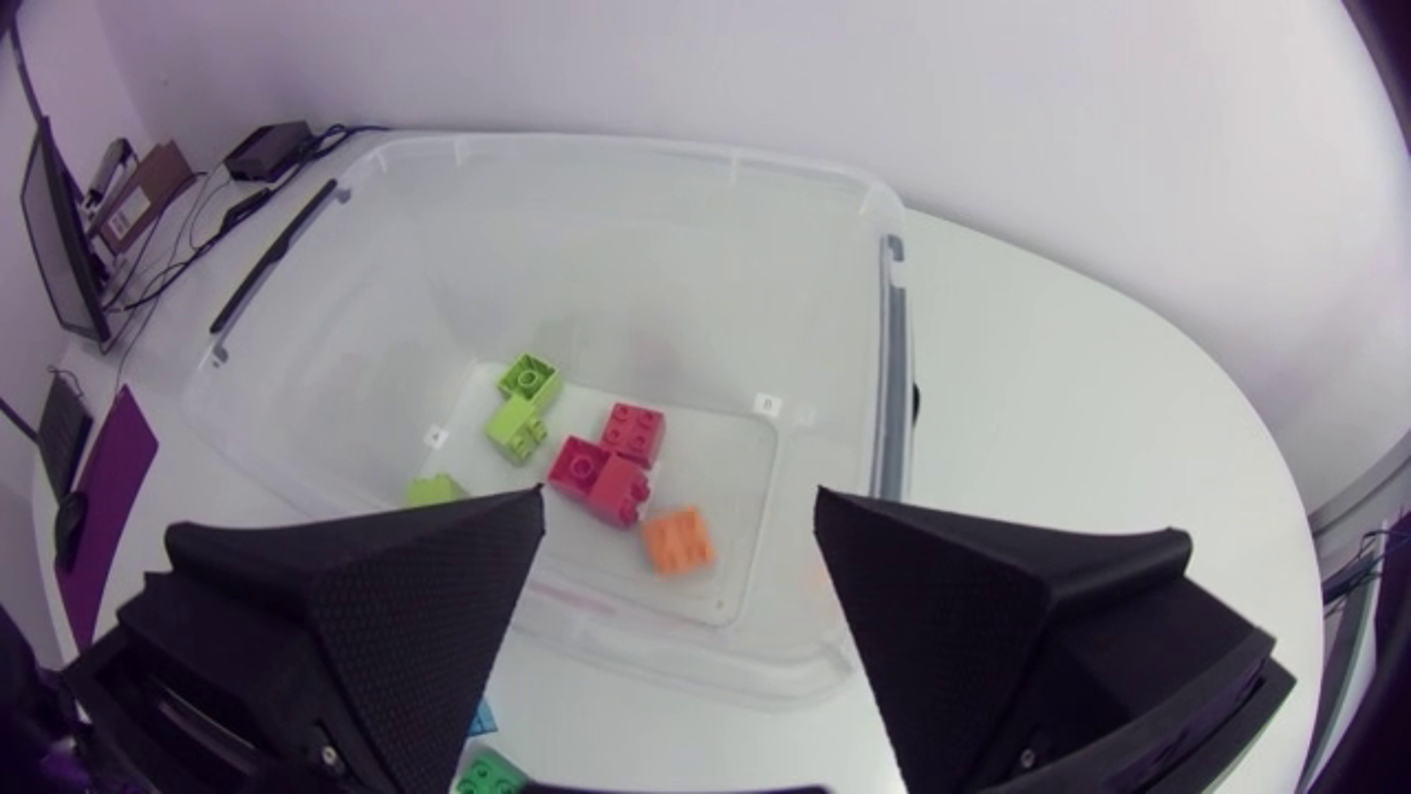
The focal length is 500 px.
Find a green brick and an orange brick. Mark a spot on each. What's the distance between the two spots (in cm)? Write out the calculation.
Green brick: at (532, 378), depth ≈ 32.7 cm
Orange brick: at (673, 532), depth ≈ 26.3 cm
Gap in the image plane ≈ 12.7 cm
Depth gap = 32.7 − 26.3 = 6.4 cm
Total distance = √(gap in the image plane² + depth gap²) = √(12.7² + 6.4²) = 14.2 cm
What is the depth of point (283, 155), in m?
0.59
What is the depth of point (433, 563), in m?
0.06
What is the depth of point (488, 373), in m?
0.35
